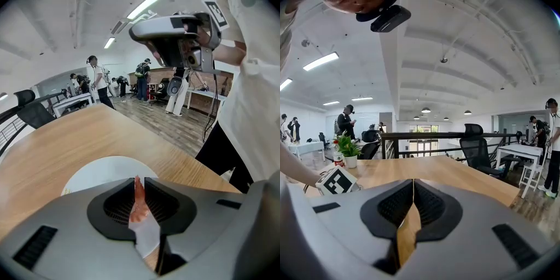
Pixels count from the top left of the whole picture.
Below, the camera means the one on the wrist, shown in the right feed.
Operator: Pick the nearer of the potted green plant at (x=348, y=148) and the point at (x=457, y=108).
Robot: The potted green plant at (x=348, y=148)
Operator: Could you estimate how far the point at (x=473, y=147) is from the camera?
Robot: Approximately 1.02 meters
Operator: Distance of the point at (x=447, y=85) from the lens?
Robot: Approximately 4.24 meters
Operator: Could you estimate how far the point at (x=372, y=74) is from the camera?
Robot: Approximately 2.82 meters
